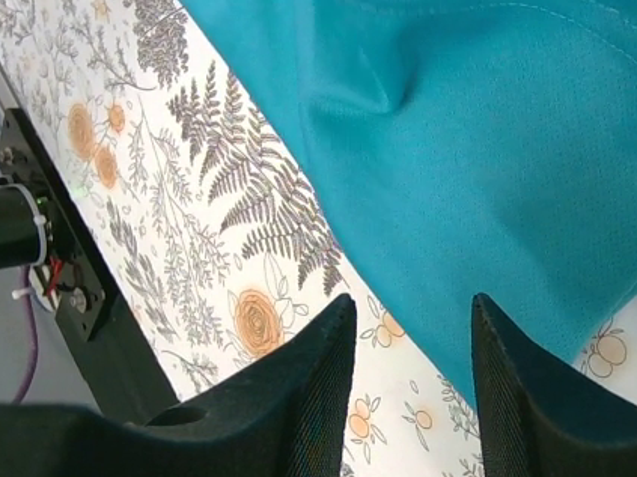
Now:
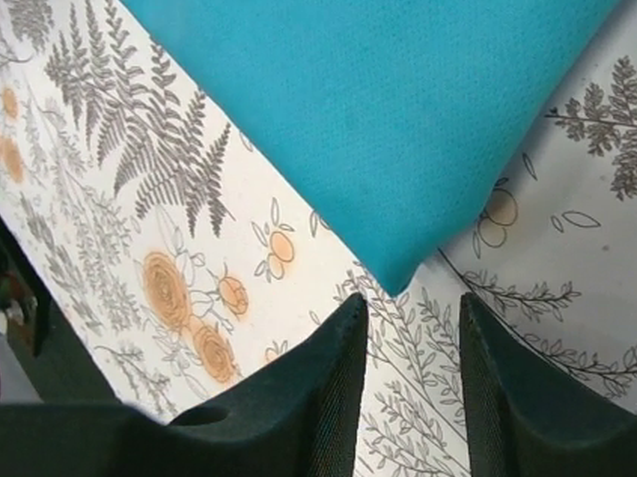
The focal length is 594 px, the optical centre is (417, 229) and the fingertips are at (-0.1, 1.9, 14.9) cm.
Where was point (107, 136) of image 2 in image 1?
[225, 180]
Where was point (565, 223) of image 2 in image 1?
out of view
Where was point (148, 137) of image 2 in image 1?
[271, 195]
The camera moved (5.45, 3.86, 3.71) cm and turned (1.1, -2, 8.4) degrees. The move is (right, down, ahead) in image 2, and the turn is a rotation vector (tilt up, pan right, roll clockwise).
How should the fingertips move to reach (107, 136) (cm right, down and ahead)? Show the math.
Match in image 1: (225, 180)
Lens distortion: small
Without the rotation = (225, 180) rotated by (-1.1, 2, -8.4) degrees = (244, 219)
Shift in x = 244 - 107 = 137 px
Pixels from centre = 244 - 417 = -173 px
Depth = (focal length * move right - pixels from centre * move ahead) / shift = (594 * 5.45 - (-173) * 3.71) / 137 = (3237.3 - (-641.83)) / 137 = 3879.13 / 137 = 28.3 cm
Right of the camera = (x - centre x) * depth / focal length = (107 - 417) * 28.3 / 594 = -14.8 cm
Down from the camera = (y - centre y) * depth / focal length = (136 - 229) * 28.3 / 594 = -4.4 cm
From the fingertips = (right, down, depth) - fingertips = (-14.8, -4.4, 28.3) - (-0.1, 1.9, 14.9) = (-14.7, -6.3, 13.4) cm
Is that point where the fingertips would close? no
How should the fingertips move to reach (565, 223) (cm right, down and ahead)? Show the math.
Match in image 1: out of view, so can't triangulate
Depth: about 14.4 cm
Right of the camera = (x - centre x) * depth / focal length = (565 - 417) * 14.4 / 594 = 3.6 cm
Down from the camera = (y - centre y) * depth / focal length = (223 - 229) * 14.4 / 594 = -0.1 cm
From the fingertips = (right, down, depth) - fingertips = (3.6, -0.1, 14.4) - (-0.1, 1.9, 14.9) = (3.7, -2.0, -0.5) cm
Is that point where the fingertips would close? maybe
